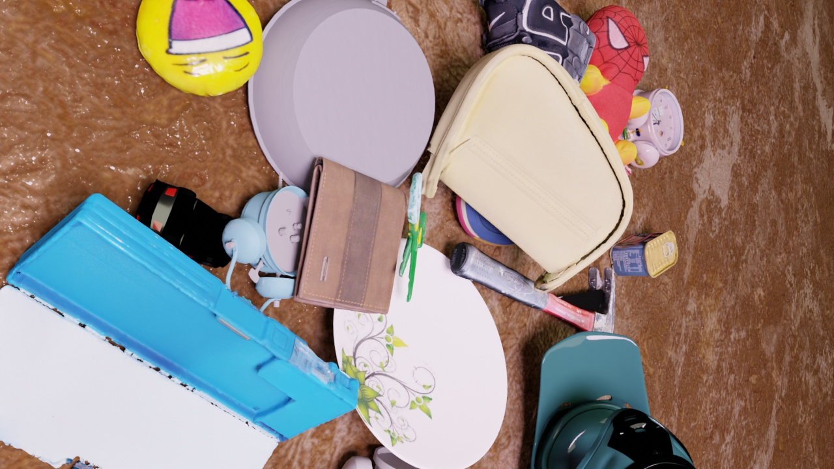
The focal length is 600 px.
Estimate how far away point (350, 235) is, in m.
0.50
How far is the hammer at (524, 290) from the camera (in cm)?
73.4
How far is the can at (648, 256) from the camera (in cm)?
89.7
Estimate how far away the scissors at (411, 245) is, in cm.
57.0
